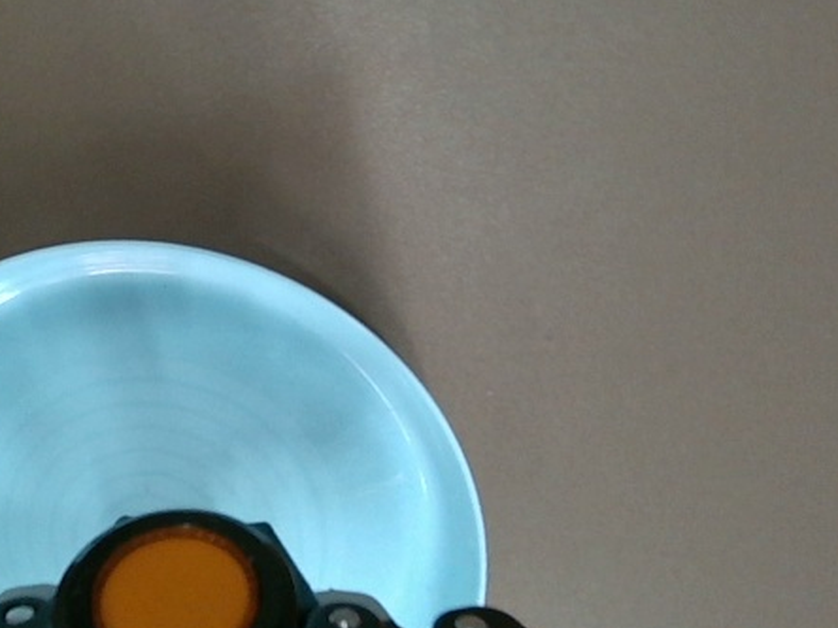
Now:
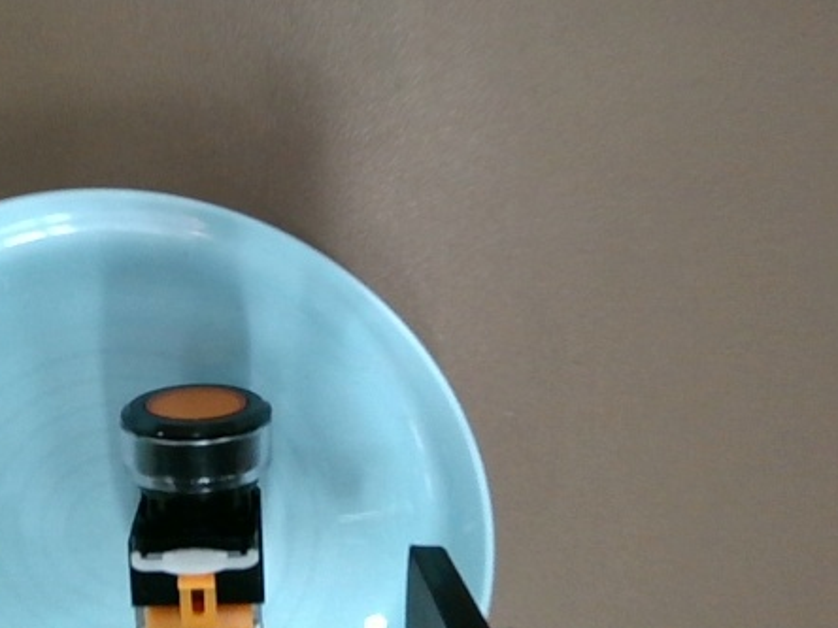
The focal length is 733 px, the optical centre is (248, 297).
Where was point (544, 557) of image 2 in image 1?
[543, 521]
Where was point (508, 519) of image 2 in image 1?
[503, 490]
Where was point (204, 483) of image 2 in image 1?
moved
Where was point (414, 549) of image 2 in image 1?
on the gripper
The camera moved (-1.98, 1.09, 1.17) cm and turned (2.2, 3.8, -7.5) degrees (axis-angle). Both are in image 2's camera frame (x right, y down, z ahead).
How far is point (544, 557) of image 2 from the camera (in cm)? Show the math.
Same point in image 1: (543, 521)
Lens distortion: small
Corrected for the turn = (543, 521) rotated by (-2.2, -3.8, 7.5) degrees = (459, 580)
Shift in x = 459 - 544 = -85 px
Pixels from centre = 459 - 248 = 211 px
Depth = (focal length * move right - pixels from centre * move ahead) / shift = (733 * (-1.98) - 211 * 1.17) / (-85) = (-1451.34 - 246.87) / (-85) = -1698.21 / (-85) = 20.0 cm
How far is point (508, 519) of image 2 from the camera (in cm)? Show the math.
Same point in image 1: (503, 490)
Lens distortion: small
Corrected for the turn = (503, 490) rotated by (-2.2, -3.8, 7.5) degrees = (424, 545)
Shift in x = 424 - 508 = -84 px
Pixels from centre = 424 - 248 = 176 px
Depth = (focal length * move right - pixels from centre * move ahead) / shift = (733 * (-1.98) - 176 * 1.17) / (-84) = (-1451.34 - 205.92) / (-84) = -1657.26 / (-84) = 19.7 cm
